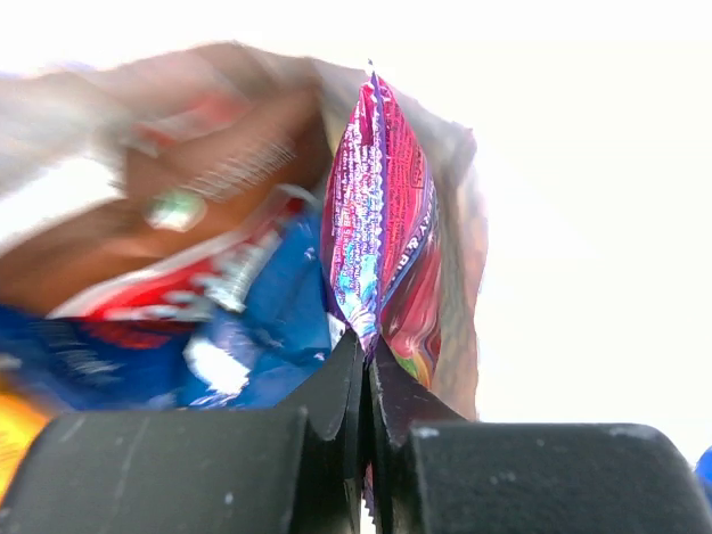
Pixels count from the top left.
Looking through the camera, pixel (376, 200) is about 13.3 centimeters away.
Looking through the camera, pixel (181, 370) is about 23.0 centimeters away.
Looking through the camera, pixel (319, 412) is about 7.8 centimeters away.
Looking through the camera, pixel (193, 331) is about 23.3 centimeters away.
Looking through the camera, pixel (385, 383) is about 9.4 centimeters away.
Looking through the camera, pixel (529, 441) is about 3.2 centimeters away.
